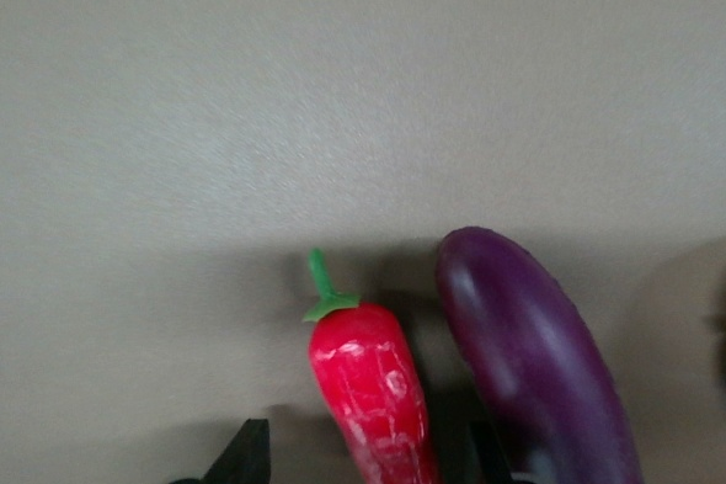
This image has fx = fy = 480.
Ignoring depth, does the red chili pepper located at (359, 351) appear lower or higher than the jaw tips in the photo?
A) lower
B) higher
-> B)
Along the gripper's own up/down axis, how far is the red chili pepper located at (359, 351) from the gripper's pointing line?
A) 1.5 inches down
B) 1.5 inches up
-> B)
